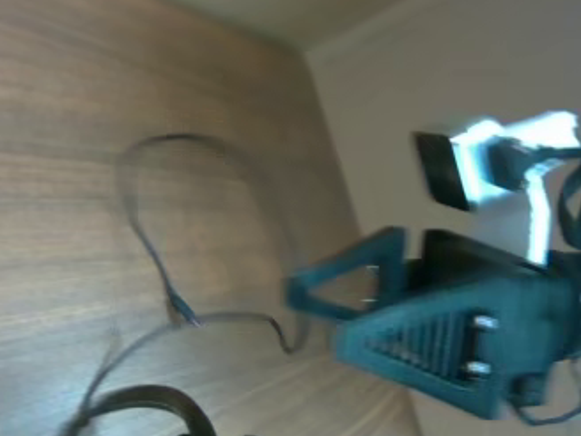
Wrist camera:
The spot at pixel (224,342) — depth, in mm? 624
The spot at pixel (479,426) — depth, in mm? 941
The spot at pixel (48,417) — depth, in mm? 420
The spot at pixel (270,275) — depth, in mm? 746
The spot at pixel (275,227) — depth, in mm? 792
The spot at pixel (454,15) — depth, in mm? 952
